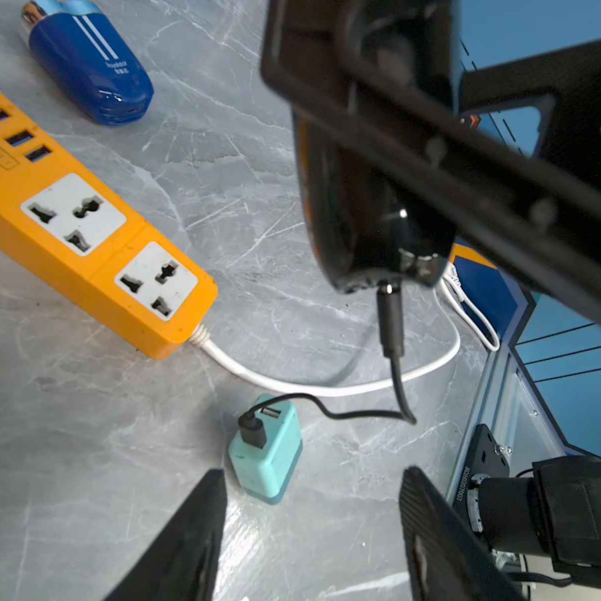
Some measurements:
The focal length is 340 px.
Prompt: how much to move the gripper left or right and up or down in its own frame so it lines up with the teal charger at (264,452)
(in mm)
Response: Left 30 mm / down 75 mm.

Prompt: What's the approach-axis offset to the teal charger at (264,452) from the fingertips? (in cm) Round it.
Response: 7 cm.

